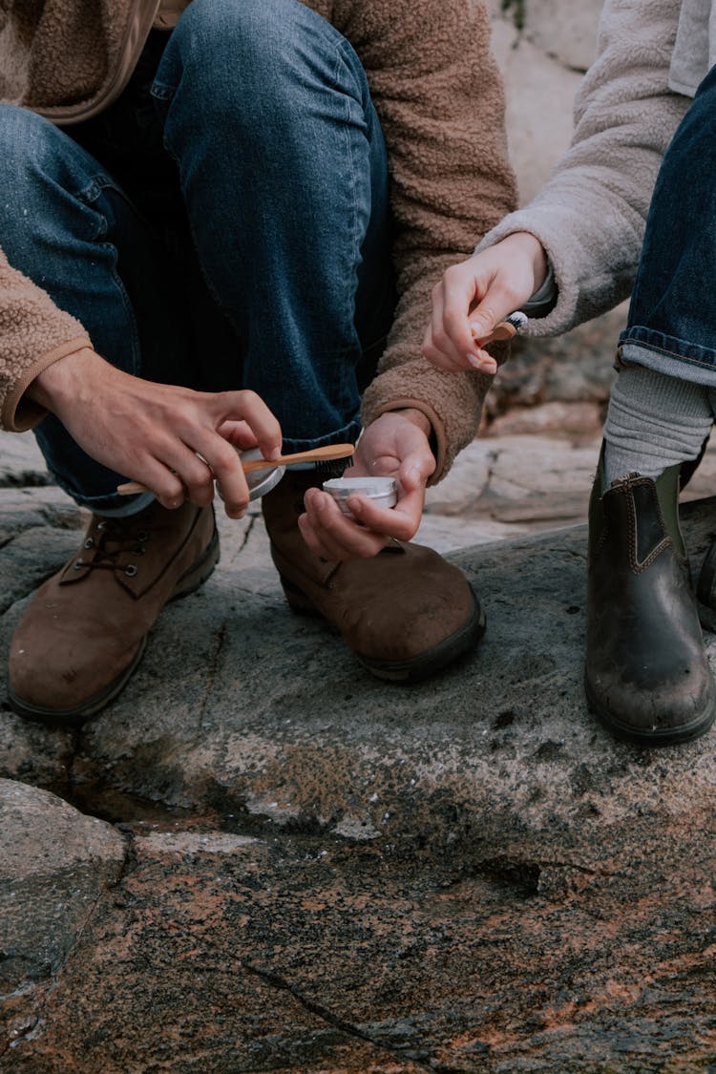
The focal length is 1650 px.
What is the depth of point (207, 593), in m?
1.537
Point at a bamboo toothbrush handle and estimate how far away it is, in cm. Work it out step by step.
Position in the image: (265, 463)
Edge pixels: (117, 491), (353, 446)
Apparent size = √((353 - 117)² + (491 - 446)²) = 240 px
Physical size ≈ 17.3 cm
Depth = focal length × physical size / apparent size = 1650 × 17.3 / 240 = 118.9 cm
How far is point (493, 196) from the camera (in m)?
1.391
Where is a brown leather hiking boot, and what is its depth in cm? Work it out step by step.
Position in the image: (105, 610)
Edge pixels: (19, 713), (193, 507)
Apparent size = √((193 - 19)² + (713 - 507)²) = 270 px
Physical size ≈ 22.7 cm
Depth = focal length × physical size / apparent size = 1650 × 22.7 / 270 = 138.7 cm
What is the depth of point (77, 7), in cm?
132.4
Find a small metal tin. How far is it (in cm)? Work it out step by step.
Position in the image: (363, 489)
Edge pixels: (324, 488), (397, 491)
Apparent size = √((397 - 324)² + (491 - 488)²) = 73 px
Physical size ≈ 5.3 cm
Depth = focal length × physical size / apparent size = 1650 × 5.3 / 73 = 119.8 cm
